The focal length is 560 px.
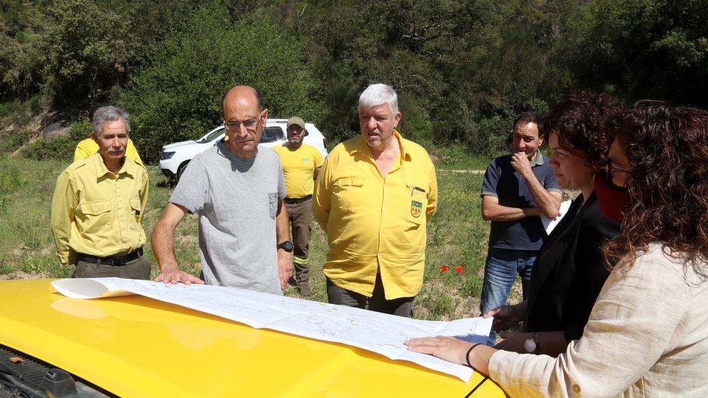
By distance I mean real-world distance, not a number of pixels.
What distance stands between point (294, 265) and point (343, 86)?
28623 millimetres

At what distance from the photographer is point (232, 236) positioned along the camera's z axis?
3.25 m

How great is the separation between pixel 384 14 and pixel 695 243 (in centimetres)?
3724

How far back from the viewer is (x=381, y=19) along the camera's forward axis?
36.8 meters

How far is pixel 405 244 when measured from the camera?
3.63 metres

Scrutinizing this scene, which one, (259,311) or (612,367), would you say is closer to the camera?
(612,367)

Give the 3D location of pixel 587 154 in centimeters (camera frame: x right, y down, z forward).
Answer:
(95, -18, 229)

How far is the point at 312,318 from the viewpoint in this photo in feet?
6.61

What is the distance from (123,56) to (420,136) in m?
21.6

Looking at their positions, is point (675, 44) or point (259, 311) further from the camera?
point (675, 44)

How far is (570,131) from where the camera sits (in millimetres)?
2297

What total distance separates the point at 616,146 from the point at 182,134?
27.5 metres

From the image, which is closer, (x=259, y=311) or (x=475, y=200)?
(x=259, y=311)

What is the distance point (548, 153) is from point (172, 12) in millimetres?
26062

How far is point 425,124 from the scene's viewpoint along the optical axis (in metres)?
33.0

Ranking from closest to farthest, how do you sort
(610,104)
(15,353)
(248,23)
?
(15,353), (610,104), (248,23)

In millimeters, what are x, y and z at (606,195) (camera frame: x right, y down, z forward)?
(794, -11, 1770)

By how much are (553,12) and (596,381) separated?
47.1 m

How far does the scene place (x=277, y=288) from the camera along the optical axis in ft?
11.4

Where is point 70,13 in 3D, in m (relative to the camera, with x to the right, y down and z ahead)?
(-18.14, -11.85, 35.97)

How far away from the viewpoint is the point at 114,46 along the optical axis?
38031mm

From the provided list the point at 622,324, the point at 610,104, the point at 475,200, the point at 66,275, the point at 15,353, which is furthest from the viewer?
the point at 475,200

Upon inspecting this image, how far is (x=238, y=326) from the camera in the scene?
185cm
